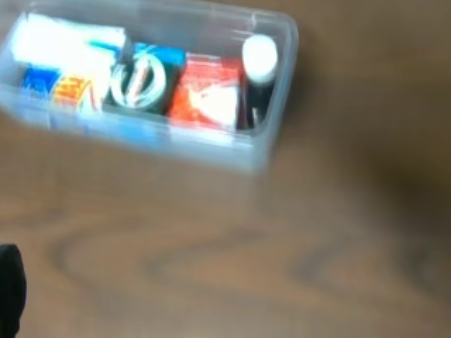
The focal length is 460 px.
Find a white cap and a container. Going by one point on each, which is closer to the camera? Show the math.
White cap: at (258, 48), depth ≈ 38.9 cm
Container: at (202, 27), depth ≈ 46.9 cm
Comparison: 38.9 < 46.9
Closer to the camera: white cap
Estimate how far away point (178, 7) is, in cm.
45.1
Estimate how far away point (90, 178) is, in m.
0.47
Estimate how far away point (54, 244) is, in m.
0.45
